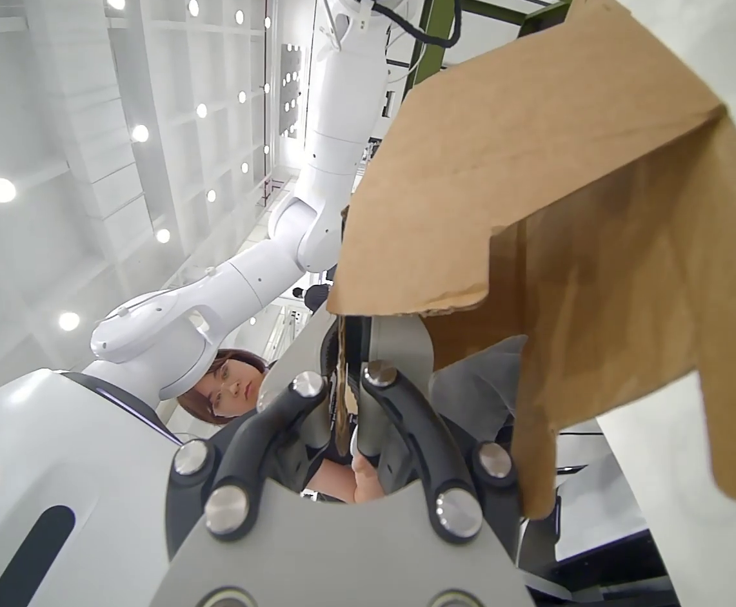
Q1. Are the camera and point (48, 124) less than 1.6 meters apart? Return a boolean.
A1. False

Q2. Are the camera and point (54, 307) less than 6.5 meters apart? Return a boolean.
A2. True

Q3. Are the camera and point (202, 455) less than 0.1 meters apart? Return a boolean.
A3. True

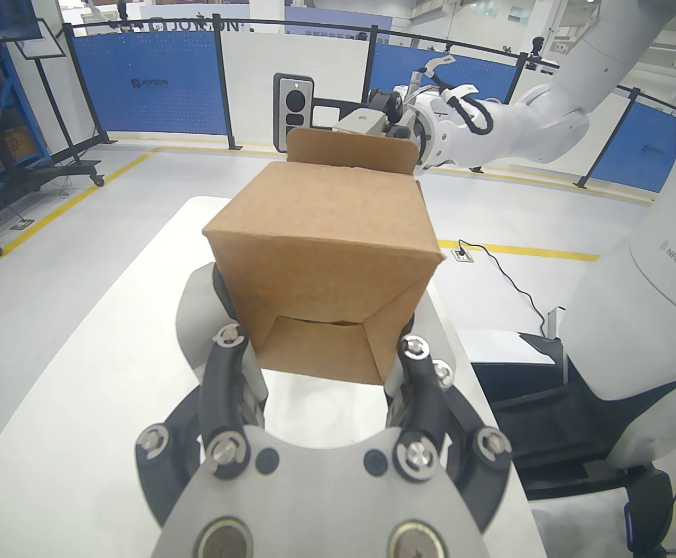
Q4. Are the camera and the carton at pixel (317, 249) less than 0.045 meters apart? Return a boolean.
A4. False

Q5. Are the camera and point (457, 300) less than 0.6 meters apart? Return a boolean.
A5. False

Q6. Are the camera and point (180, 449) less than 0.1 meters apart? Return a boolean.
A6. True

